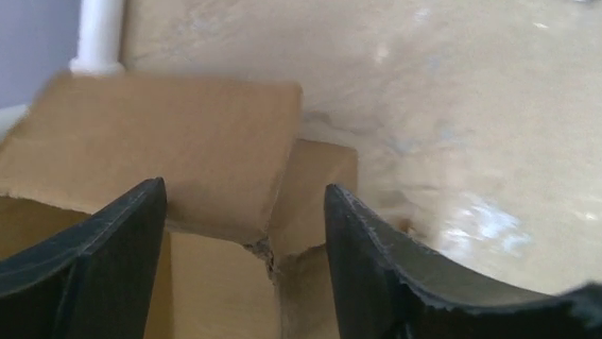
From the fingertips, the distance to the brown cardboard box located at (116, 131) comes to 5.6 cm.
